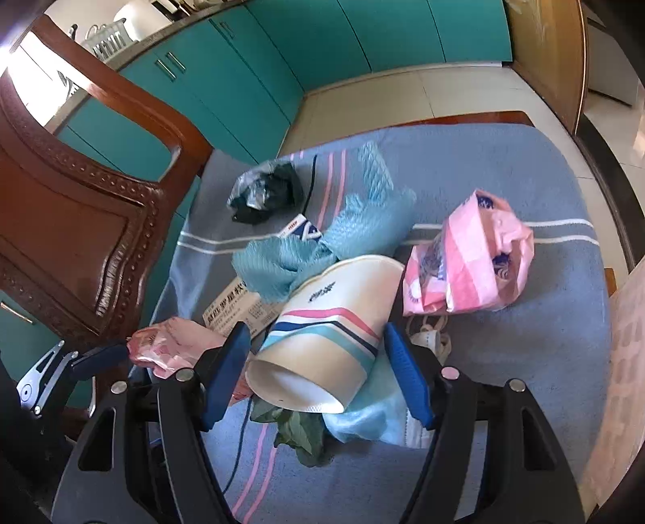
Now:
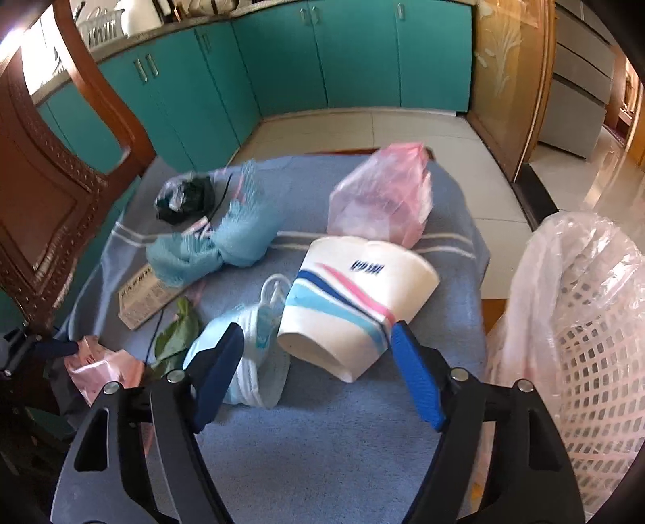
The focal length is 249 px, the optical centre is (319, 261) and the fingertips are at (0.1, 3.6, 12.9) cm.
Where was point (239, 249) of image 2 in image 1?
[364, 253]
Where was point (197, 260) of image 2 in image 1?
[309, 270]
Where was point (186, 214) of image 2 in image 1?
[272, 211]
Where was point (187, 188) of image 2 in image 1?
[269, 181]
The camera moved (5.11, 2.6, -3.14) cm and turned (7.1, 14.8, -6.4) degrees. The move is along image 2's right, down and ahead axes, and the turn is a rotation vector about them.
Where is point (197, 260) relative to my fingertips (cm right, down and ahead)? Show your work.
Match in image 1: (309, 270)
Lens distortion: too large to triangulate
Depth ≈ 18.9 cm
Right of the camera ≈ -10.1 cm
Down from the camera ≈ 0.0 cm
From the fingertips = (right, down, depth) − fingertips = (-10.1, 0.0, 18.9) − (0.1, 3.6, 12.9) = (-10.2, -3.6, 6.0) cm
Between the fingers? no
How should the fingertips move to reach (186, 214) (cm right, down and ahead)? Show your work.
Match in image 1: (272, 211)
Lens distortion: too large to triangulate
Depth ≈ 25.4 cm
Right of the camera ≈ -15.3 cm
Down from the camera ≈ -5.4 cm
From the fingertips = (right, down, depth) − fingertips = (-15.3, -5.4, 25.4) − (0.1, 3.6, 12.9) = (-15.4, -9.0, 12.5) cm
Between the fingers? no
